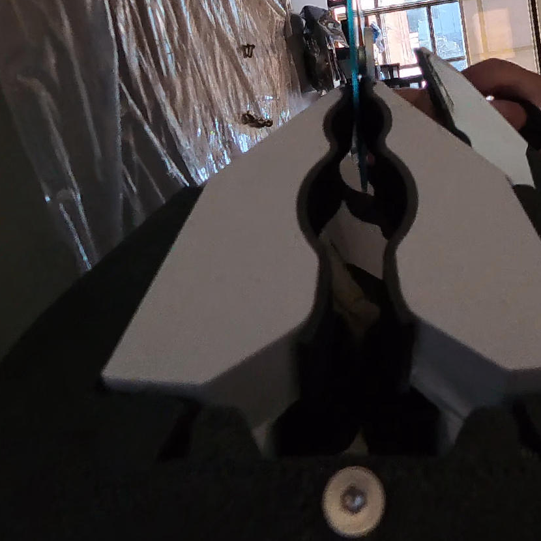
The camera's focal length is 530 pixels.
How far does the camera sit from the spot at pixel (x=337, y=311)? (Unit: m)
0.223 metres or so.

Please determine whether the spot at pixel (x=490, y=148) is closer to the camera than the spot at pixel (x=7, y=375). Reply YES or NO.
NO

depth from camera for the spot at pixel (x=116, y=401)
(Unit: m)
0.072 metres, roughly.

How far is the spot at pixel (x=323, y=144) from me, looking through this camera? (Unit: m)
The depth is 0.103 metres.

